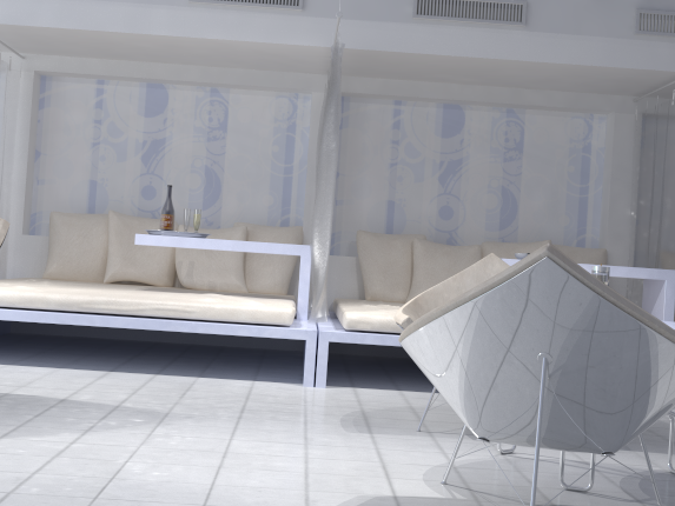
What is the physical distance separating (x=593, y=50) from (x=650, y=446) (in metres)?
3.08

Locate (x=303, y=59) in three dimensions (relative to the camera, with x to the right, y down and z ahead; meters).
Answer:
(-0.23, -1.30, 6.98)

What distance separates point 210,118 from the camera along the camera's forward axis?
25.2ft

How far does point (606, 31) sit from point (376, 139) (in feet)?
6.23

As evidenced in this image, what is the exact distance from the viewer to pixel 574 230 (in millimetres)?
7771

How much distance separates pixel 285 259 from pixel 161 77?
1591 mm

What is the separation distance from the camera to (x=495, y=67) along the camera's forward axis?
22.4 feet

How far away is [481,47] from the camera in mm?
6547

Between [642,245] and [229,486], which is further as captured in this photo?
[642,245]

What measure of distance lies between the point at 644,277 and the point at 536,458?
4.00 meters

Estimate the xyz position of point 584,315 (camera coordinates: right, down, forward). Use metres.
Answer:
(0.61, 0.16, 2.60)

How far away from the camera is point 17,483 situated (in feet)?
9.55

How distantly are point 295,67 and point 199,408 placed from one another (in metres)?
3.46

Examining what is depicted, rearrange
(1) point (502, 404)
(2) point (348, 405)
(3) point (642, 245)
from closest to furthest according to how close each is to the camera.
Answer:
(1) point (502, 404)
(2) point (348, 405)
(3) point (642, 245)

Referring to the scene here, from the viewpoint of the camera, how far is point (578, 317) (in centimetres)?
261

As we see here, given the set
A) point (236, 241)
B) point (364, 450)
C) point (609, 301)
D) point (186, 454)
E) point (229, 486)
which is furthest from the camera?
point (236, 241)

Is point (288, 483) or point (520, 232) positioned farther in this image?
point (520, 232)

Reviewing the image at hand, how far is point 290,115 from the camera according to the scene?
771 centimetres

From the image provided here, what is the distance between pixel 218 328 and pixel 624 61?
3.11 m

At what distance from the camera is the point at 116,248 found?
7260 mm

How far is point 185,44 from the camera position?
672 centimetres

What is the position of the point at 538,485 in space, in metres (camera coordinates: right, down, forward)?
(0.65, 0.75, 3.38)

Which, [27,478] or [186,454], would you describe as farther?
[186,454]
